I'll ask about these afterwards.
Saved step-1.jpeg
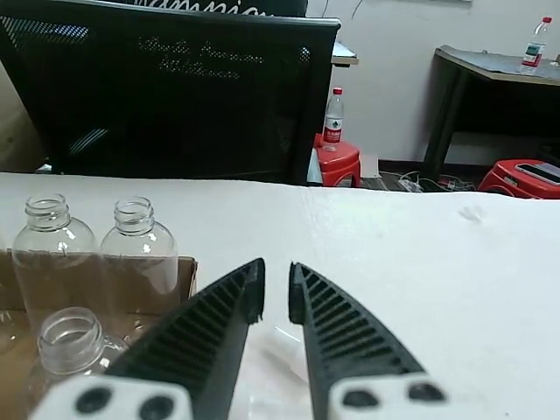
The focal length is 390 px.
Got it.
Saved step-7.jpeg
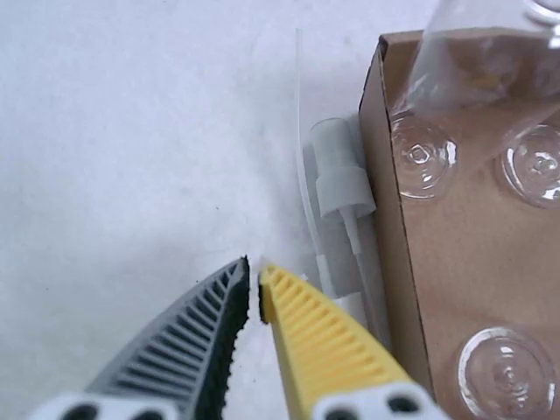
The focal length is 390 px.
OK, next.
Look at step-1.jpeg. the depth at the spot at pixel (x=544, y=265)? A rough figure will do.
407 mm

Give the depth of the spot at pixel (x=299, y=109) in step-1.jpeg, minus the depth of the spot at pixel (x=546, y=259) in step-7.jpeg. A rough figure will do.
486 mm

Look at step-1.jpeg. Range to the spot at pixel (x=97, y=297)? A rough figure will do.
236 mm

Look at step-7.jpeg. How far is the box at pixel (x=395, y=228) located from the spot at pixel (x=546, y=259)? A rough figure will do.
80 mm

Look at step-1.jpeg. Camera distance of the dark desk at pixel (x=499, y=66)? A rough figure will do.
1814 mm

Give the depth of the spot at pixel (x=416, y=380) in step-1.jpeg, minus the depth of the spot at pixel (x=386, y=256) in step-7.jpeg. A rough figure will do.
-76 mm

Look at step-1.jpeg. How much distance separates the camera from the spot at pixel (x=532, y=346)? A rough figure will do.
311 mm

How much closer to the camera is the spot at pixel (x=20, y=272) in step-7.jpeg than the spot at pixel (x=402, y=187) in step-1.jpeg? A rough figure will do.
2005 mm

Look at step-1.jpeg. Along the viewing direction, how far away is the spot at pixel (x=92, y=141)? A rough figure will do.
637 mm

